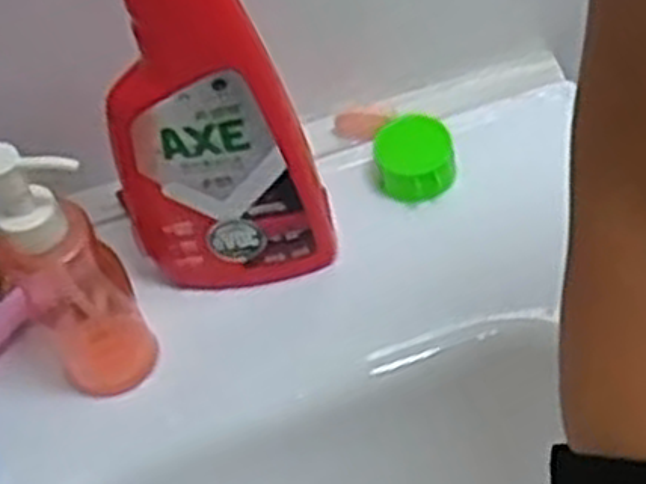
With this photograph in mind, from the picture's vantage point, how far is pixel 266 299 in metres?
0.642

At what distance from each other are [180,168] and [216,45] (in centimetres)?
7.5

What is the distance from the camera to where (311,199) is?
58.0cm

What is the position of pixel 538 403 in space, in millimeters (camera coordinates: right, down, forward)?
(116, 87, 586)

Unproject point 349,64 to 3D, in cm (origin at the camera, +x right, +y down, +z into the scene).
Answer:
(1.7, -10.9, 69.1)

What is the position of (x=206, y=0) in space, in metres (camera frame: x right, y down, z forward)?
(-0.048, -0.101, 0.486)

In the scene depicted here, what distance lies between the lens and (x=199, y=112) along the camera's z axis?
525 millimetres

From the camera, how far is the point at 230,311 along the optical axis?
0.636 m

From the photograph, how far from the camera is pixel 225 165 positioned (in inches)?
21.79

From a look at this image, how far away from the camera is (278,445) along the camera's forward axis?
57.4 centimetres

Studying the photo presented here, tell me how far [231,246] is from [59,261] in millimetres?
105

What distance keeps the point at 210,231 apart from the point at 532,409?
19.4 cm

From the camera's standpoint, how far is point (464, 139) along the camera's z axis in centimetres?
66.5

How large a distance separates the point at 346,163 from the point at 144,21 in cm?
20.2

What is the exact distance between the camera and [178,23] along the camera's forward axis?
19.25 inches

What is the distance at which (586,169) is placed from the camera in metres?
0.354

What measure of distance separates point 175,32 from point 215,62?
0.076ft
